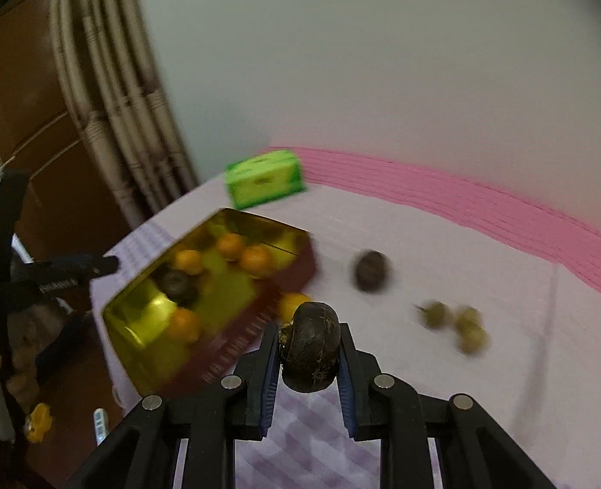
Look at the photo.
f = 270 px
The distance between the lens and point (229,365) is 22.0 centimetres.
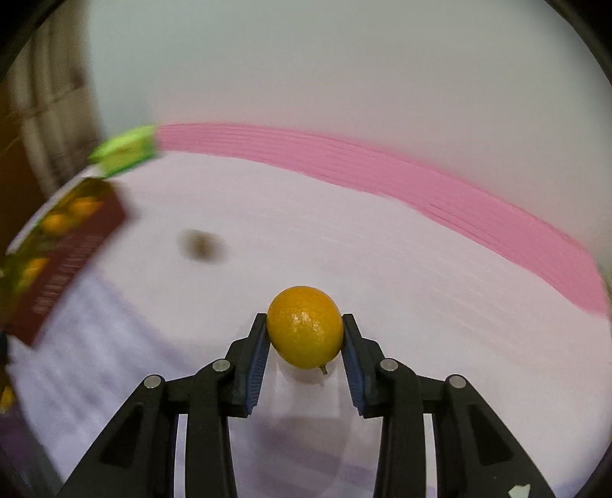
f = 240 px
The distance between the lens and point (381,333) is 14.9 centimetres.
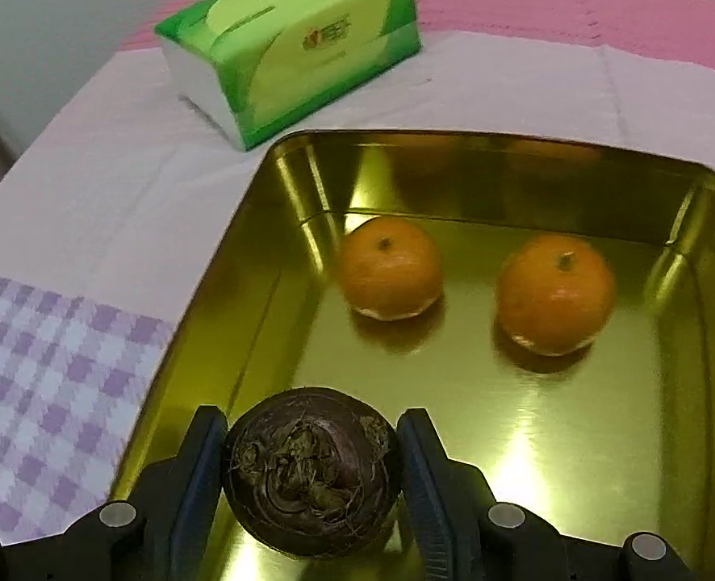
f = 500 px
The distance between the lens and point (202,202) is 24.2 centimetres.
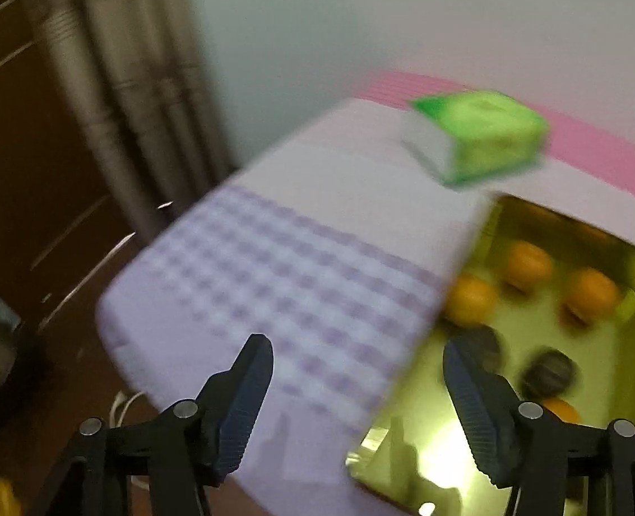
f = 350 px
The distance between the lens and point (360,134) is 41.7 centimetres.
